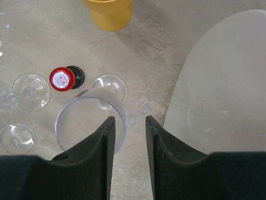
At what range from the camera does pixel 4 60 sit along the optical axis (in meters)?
0.33

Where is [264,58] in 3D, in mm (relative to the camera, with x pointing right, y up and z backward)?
(94, 29, -133)

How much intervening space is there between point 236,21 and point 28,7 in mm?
322

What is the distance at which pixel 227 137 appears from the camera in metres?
0.15

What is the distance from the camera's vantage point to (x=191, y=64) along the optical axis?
285mm

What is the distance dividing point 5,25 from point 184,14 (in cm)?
31.6

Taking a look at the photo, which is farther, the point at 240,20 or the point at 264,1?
the point at 264,1

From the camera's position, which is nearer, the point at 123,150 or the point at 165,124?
the point at 165,124

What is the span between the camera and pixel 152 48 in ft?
1.11

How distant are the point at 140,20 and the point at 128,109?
0.536ft

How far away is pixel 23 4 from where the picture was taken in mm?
313

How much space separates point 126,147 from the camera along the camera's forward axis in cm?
36.8

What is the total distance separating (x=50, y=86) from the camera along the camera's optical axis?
0.34m

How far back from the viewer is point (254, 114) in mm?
127

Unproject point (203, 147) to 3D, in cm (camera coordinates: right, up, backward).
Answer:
(6.8, -4.5, -18.2)

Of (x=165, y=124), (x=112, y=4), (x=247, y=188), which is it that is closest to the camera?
(x=247, y=188)

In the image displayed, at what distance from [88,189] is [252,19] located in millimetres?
182

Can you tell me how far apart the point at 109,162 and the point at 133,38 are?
272 millimetres

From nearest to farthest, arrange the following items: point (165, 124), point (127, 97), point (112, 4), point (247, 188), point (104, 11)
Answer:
point (247, 188)
point (112, 4)
point (104, 11)
point (165, 124)
point (127, 97)

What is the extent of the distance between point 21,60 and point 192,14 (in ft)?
1.04

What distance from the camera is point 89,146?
8.6 cm

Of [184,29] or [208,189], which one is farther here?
[184,29]

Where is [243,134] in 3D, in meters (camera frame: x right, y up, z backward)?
(0.078, -0.024, -0.133)
